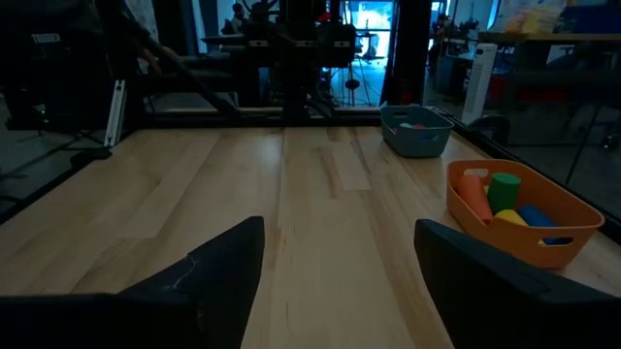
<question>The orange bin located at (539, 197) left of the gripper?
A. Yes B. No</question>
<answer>B.</answer>
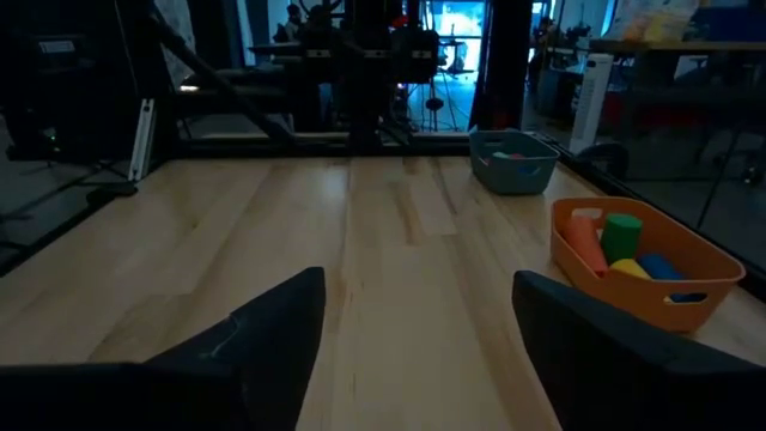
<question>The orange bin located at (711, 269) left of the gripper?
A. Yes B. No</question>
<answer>B.</answer>
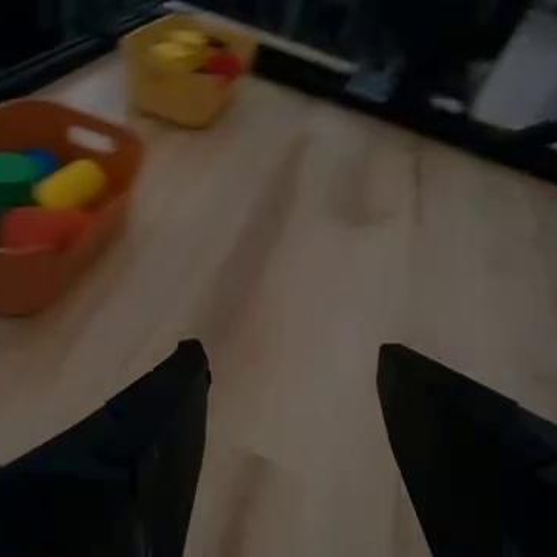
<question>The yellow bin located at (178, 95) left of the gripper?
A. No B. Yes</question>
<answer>B.</answer>
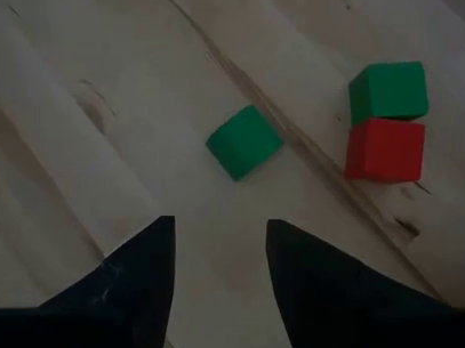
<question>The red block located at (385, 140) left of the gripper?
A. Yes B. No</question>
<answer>B.</answer>
